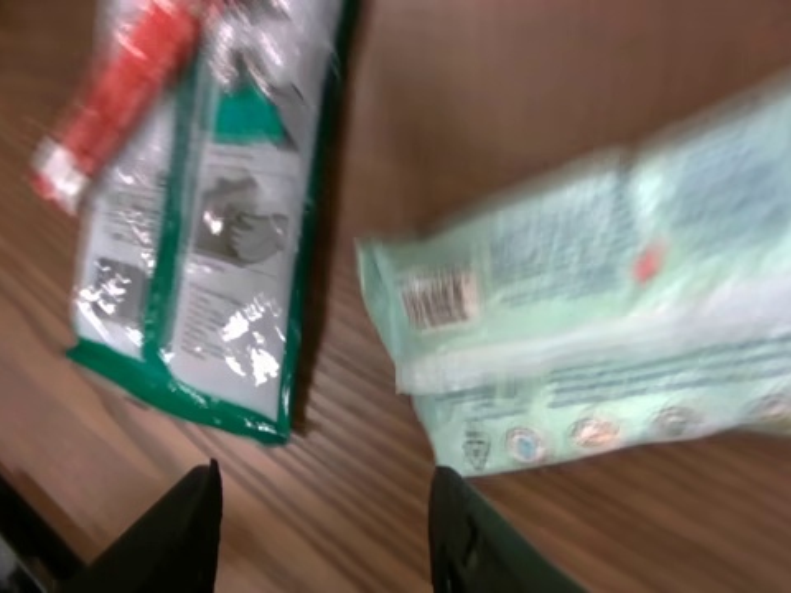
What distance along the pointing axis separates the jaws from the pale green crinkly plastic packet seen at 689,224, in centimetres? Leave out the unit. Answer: 4.9
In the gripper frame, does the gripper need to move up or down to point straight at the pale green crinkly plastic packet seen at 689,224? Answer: up
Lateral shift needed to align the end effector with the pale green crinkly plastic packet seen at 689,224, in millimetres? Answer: right by 85
